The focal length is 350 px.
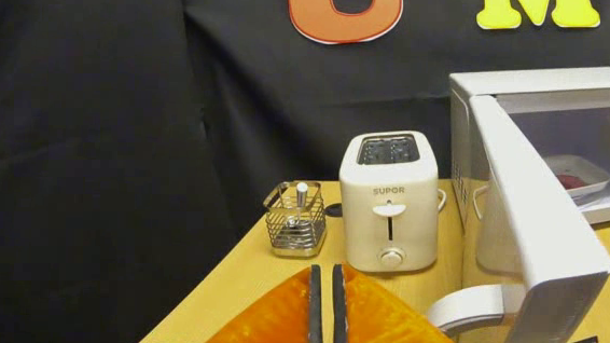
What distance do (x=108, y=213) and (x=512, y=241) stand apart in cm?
77.2

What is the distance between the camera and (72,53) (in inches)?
22.02

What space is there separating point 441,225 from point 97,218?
69.4 cm

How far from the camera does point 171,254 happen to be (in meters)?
0.815

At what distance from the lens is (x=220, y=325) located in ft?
1.260

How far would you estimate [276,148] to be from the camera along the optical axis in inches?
34.44

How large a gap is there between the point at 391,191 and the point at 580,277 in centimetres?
31.2

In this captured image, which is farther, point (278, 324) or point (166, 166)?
point (166, 166)

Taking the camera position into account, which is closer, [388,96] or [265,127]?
[388,96]

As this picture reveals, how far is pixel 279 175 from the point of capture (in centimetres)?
89.8

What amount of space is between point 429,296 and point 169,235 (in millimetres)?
642

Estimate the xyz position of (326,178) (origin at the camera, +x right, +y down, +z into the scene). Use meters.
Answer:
(0.052, 0.021, 0.864)

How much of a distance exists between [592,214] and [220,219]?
84.1 cm

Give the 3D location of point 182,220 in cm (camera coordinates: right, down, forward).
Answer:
(-30.9, 14.7, 82.9)

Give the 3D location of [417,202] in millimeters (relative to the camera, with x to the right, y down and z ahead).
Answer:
(132, 44, 391)

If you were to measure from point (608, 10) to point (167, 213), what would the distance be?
50.89 inches

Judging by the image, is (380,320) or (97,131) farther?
(97,131)

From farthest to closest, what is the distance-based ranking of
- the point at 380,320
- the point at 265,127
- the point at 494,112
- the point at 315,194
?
1. the point at 265,127
2. the point at 315,194
3. the point at 494,112
4. the point at 380,320

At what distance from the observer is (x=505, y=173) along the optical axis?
158 mm

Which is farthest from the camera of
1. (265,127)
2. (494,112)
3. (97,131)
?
(265,127)

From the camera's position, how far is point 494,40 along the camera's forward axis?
0.677 meters

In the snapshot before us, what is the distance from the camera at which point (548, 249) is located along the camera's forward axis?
95mm

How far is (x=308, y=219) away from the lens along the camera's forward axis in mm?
496
